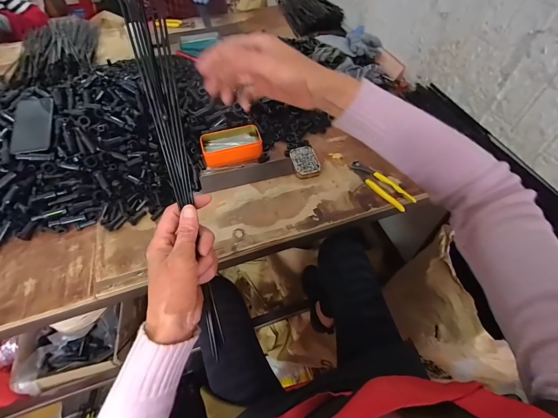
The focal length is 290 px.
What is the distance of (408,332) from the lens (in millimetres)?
730

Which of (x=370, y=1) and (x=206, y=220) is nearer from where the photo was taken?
(x=206, y=220)

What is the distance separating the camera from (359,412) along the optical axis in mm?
274

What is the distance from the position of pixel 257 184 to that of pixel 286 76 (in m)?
0.366

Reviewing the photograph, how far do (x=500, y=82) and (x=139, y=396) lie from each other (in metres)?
0.808

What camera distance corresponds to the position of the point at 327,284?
62.2cm

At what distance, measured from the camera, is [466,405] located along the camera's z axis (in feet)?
0.767

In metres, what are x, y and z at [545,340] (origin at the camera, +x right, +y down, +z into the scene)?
(0.214, 0.106, 0.229)

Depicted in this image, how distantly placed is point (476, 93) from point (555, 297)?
591 millimetres

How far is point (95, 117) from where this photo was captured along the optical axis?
2.137ft

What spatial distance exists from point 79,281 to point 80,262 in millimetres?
40

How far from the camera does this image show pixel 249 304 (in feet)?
3.955

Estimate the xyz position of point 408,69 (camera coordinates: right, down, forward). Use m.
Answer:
(0.377, -0.407, 0.832)

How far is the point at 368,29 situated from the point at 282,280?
36.91 inches

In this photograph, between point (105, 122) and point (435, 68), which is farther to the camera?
point (435, 68)

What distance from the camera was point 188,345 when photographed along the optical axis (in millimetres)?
289

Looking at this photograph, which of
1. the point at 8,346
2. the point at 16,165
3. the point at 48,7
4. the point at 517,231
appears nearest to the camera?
the point at 517,231

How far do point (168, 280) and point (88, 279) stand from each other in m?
0.362

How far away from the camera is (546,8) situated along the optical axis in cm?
48.0

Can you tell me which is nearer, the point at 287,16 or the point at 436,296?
the point at 436,296

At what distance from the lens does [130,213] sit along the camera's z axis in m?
0.604

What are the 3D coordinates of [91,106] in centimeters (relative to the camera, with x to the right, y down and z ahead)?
(-43.8, -23.8, 66.7)

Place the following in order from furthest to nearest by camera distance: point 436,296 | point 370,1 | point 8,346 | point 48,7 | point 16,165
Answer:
point 48,7, point 8,346, point 370,1, point 436,296, point 16,165
